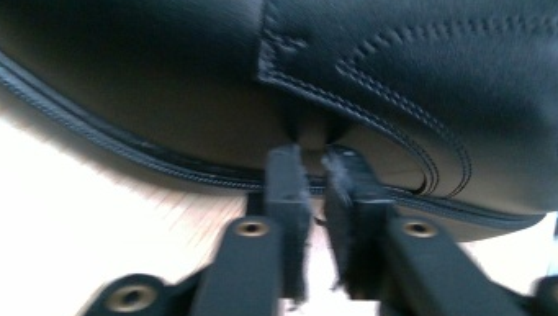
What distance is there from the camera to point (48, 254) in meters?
0.102

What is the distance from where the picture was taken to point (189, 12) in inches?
3.10

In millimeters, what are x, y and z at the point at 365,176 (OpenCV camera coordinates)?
(21, 4, 88)

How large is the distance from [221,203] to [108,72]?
0.053 m

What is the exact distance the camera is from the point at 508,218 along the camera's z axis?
0.169 meters

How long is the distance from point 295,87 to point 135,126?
2.12 inches

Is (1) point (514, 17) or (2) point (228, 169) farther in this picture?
(2) point (228, 169)

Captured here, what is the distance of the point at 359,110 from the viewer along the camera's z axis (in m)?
0.094

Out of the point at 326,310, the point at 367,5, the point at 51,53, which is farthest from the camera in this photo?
the point at 326,310

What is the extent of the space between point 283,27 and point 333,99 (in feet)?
0.085

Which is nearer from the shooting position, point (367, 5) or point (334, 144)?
point (367, 5)

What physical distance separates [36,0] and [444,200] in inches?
6.05

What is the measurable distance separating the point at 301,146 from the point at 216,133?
0.025 meters

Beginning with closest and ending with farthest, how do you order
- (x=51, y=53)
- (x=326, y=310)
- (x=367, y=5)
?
(x=367, y=5), (x=51, y=53), (x=326, y=310)

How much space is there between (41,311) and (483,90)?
0.134 meters

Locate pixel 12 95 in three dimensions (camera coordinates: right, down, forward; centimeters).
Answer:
(-8.5, -2.0, 11.2)

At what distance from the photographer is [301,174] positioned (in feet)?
0.284

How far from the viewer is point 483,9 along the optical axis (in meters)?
0.082

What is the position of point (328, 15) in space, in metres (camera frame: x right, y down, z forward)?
(0.011, -0.032, 0.082)

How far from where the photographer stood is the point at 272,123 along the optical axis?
0.097 meters

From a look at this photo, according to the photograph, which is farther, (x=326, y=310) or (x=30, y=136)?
(x=326, y=310)

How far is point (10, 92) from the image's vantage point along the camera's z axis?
0.111m

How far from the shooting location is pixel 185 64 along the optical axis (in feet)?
0.326
